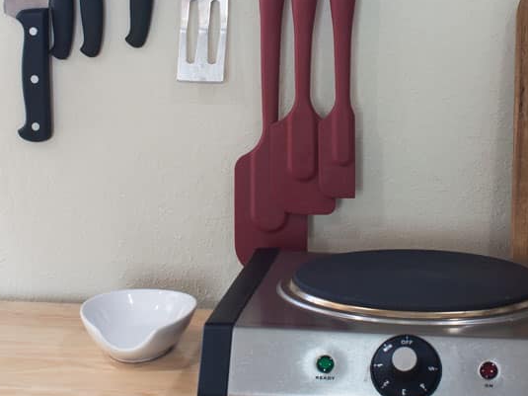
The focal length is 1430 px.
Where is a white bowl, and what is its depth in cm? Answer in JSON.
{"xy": [137, 322], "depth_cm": 124.2}
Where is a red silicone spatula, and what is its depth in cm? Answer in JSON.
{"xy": [258, 163], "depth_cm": 128.9}
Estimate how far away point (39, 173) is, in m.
1.34
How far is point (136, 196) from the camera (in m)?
1.33
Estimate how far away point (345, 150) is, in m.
1.27
